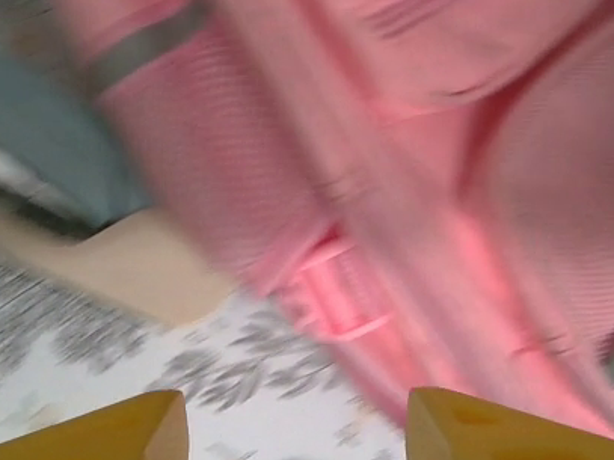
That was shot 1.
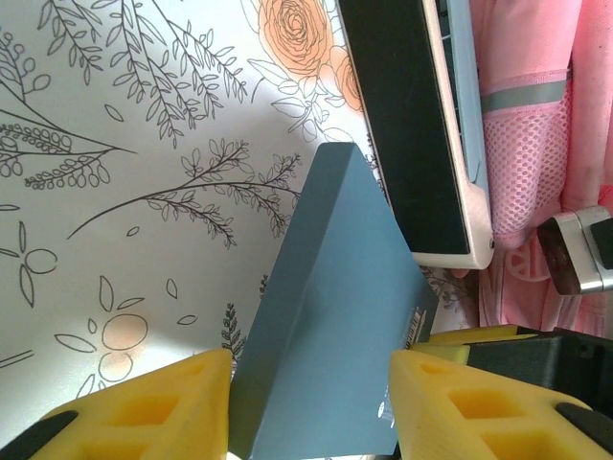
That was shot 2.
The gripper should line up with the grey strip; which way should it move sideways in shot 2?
right
